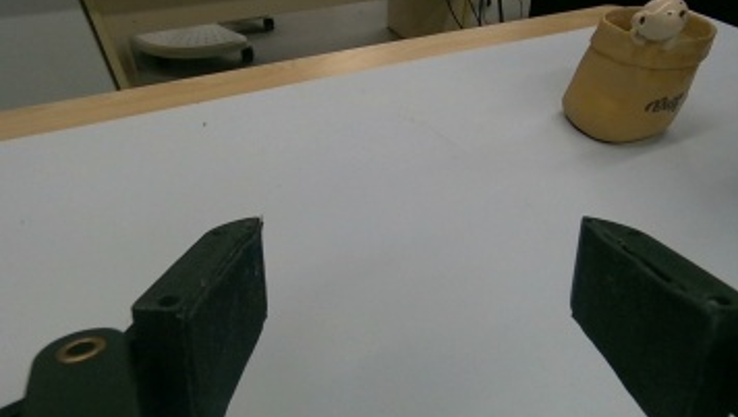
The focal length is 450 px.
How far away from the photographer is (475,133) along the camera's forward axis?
1.140ft

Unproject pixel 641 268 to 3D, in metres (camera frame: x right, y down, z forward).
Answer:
(0.050, 0.011, 0.081)

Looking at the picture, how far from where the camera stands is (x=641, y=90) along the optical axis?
12.09 inches

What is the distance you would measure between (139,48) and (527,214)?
192.3cm

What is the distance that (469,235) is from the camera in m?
0.266

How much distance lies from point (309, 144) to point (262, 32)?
6.453 ft

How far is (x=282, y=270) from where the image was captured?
0.806 ft

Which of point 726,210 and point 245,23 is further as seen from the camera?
point 245,23

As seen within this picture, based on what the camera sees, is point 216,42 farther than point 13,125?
Yes

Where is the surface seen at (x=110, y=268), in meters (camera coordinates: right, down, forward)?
(-0.142, 0.033, 0.247)

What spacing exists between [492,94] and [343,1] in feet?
4.068

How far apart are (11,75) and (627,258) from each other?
148.5cm

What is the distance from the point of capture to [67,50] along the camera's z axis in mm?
1192

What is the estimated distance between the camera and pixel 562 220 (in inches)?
10.81

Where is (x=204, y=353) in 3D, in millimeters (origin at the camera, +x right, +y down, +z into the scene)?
(-25, 22, 69)

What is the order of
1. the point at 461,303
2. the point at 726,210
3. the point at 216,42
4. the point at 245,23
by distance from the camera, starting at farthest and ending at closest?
the point at 245,23 → the point at 216,42 → the point at 726,210 → the point at 461,303

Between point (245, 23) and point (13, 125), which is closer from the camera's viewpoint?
point (13, 125)

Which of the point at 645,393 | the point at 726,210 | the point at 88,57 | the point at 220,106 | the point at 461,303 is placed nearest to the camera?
the point at 645,393

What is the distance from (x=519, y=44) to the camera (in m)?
0.476

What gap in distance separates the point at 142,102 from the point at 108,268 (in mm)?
231

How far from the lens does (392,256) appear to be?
0.253 metres

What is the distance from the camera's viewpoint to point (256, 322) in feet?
0.302

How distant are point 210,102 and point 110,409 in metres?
0.363
